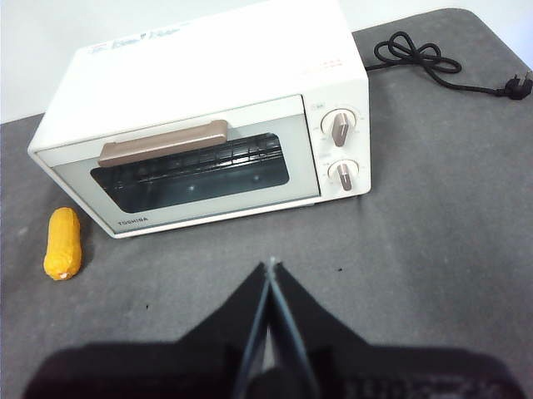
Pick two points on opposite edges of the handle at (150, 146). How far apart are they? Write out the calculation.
Real size: about 13.4 cm
Opposite edges: (99, 157), (227, 130)
Size in the image = sqrt((227 - 99)^2 + (157 - 130)^2) = 131 px
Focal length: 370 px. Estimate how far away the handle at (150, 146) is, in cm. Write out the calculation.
Depth = focal length * real size / size in the image = 370 * 13.4 / 131 = 37.8 cm
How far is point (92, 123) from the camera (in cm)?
39.7
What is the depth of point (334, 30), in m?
0.410
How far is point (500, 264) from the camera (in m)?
0.420
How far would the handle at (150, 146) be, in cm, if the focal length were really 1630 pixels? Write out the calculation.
Depth = focal length * real size / size in the image = 1630 * 13.4 / 131 = 166.7 cm
